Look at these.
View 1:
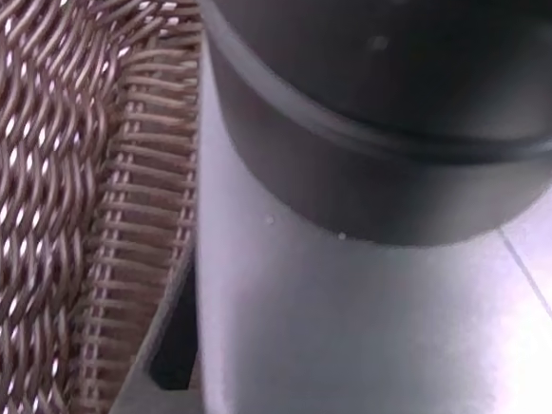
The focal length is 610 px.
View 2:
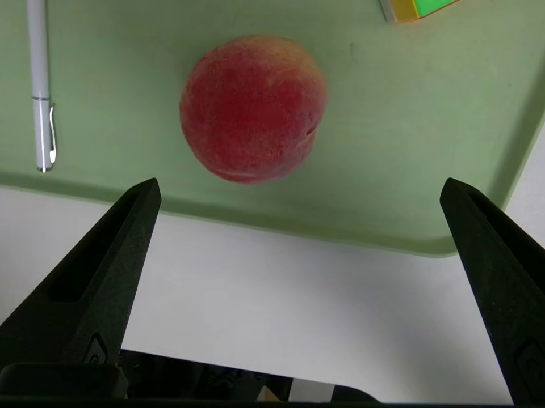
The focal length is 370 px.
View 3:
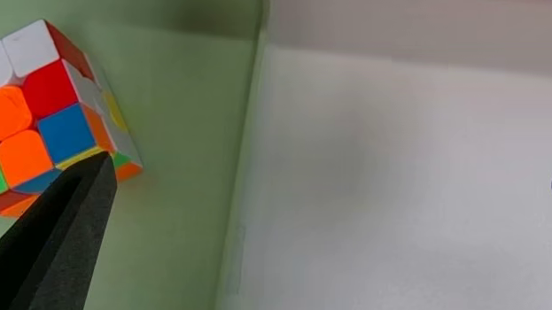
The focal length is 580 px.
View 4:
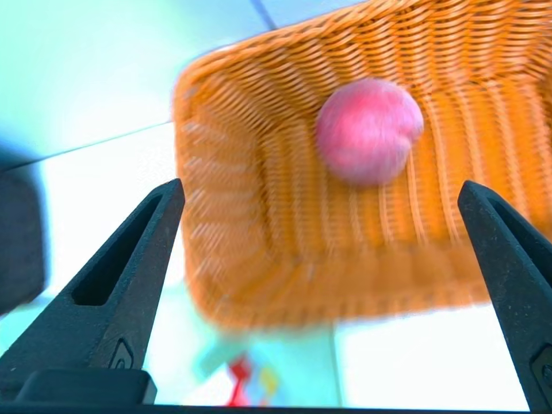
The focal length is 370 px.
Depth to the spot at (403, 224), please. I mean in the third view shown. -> 25.4 centimetres
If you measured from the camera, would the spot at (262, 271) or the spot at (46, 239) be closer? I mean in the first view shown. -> the spot at (262, 271)
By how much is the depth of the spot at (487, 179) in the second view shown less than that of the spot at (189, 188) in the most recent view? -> 4.2 centimetres
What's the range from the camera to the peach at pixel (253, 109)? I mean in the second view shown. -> 15.2 centimetres
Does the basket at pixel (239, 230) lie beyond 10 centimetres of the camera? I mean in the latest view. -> yes
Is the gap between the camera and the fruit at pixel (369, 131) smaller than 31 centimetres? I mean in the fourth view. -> yes
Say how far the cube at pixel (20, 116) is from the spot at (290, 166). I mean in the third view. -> 11.4 centimetres
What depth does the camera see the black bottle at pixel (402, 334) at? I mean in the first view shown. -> 6.8 centimetres
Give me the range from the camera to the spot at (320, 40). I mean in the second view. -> 20.2 centimetres
